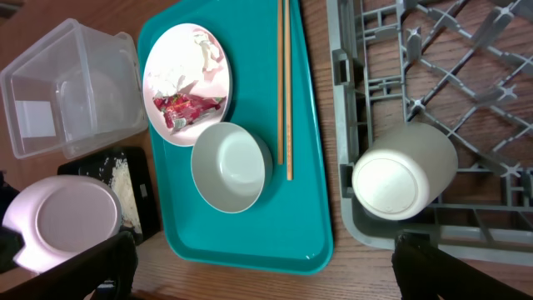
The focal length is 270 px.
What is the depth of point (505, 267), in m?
0.26
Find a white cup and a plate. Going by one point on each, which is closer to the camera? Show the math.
White cup: pixel (405, 167), depth ≈ 18.9 cm
Plate: pixel (178, 72), depth ≈ 43.8 cm
Compare the depths: 18.9 < 43.8
Closer to the camera: white cup
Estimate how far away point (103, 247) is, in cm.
7.8
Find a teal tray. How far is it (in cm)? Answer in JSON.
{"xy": [275, 237], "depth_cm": 38.2}
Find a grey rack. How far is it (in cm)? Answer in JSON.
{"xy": [476, 242], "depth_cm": 19.3}
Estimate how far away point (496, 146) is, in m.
0.24
